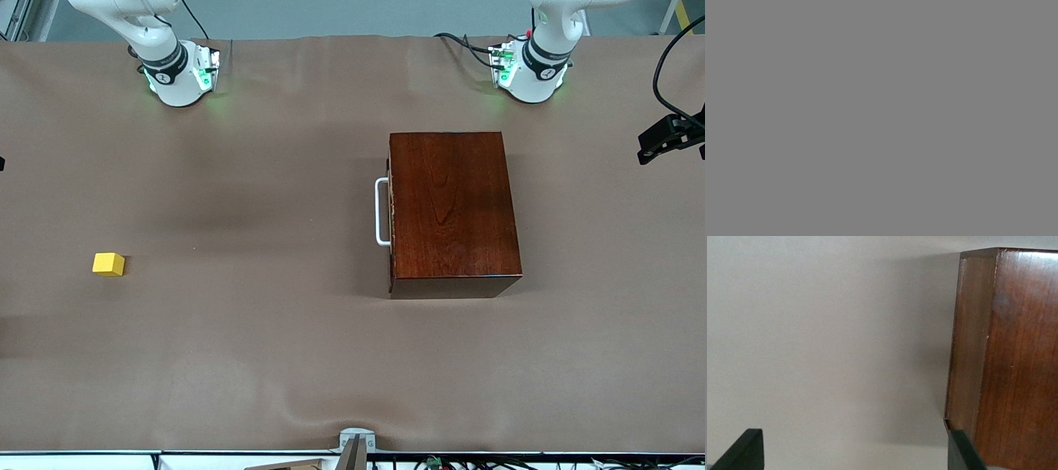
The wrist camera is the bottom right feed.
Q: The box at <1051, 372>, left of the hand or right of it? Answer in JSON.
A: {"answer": "right"}
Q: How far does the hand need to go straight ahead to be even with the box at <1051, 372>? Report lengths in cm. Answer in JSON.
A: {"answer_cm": 25}
